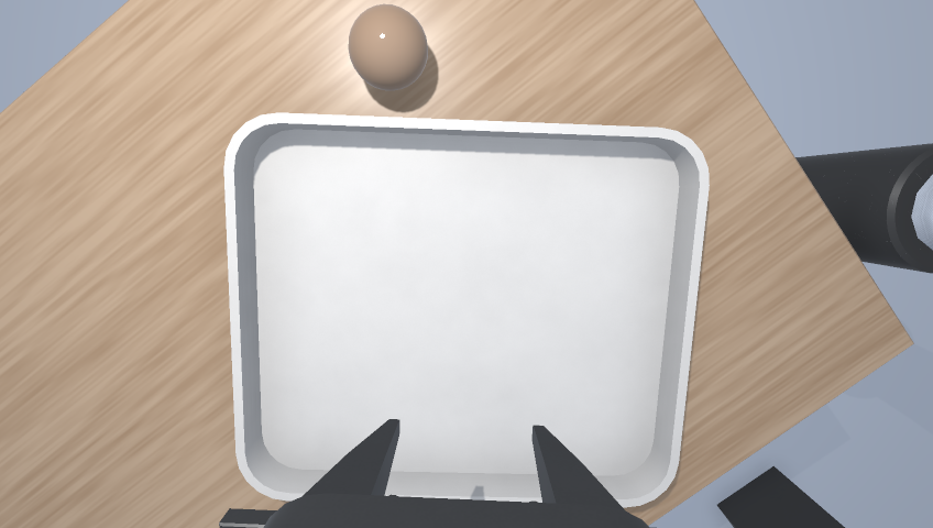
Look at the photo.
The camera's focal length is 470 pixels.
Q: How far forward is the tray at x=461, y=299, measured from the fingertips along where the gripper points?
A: 16 centimetres
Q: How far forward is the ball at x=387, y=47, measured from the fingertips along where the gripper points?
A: 12 centimetres
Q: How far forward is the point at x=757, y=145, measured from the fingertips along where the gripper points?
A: 18 centimetres
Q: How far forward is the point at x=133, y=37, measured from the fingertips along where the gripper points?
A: 16 centimetres
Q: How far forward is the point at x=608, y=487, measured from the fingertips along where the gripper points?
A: 15 centimetres
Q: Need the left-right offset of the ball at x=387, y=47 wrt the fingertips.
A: 5 centimetres left
